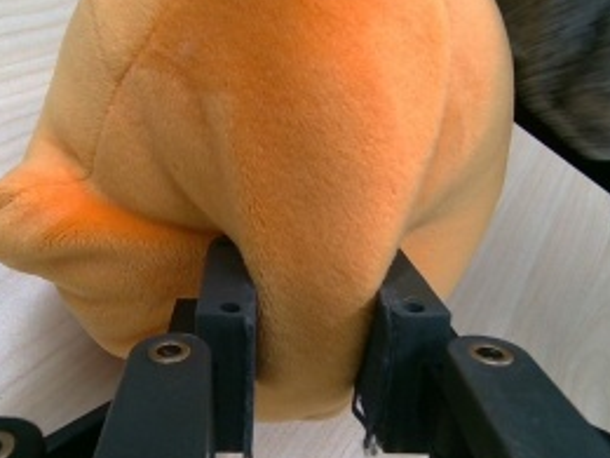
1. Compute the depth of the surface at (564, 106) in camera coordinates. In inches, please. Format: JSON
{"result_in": 6.4}
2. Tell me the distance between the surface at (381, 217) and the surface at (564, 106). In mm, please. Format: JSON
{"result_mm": 110}
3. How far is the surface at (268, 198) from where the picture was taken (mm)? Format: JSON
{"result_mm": 81}
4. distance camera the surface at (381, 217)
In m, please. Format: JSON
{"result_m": 0.081}
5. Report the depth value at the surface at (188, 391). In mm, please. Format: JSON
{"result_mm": 61}
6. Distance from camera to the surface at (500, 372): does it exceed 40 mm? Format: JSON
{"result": true}
